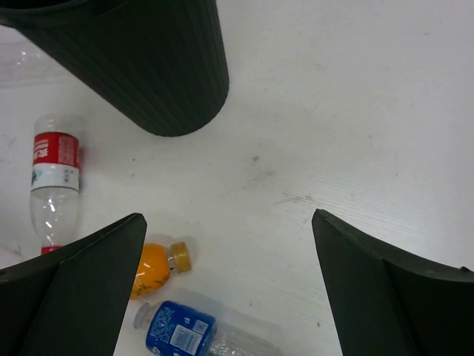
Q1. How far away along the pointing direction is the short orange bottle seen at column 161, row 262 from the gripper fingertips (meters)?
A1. about 0.078 m

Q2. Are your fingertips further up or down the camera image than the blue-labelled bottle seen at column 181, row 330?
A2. up

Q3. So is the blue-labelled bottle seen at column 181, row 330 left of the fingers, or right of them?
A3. left

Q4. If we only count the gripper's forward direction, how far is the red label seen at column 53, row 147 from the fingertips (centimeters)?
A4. about 23.5 cm

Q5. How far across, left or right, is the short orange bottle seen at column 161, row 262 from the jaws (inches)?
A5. left 3.6 in

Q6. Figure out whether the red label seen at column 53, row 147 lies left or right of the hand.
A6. left

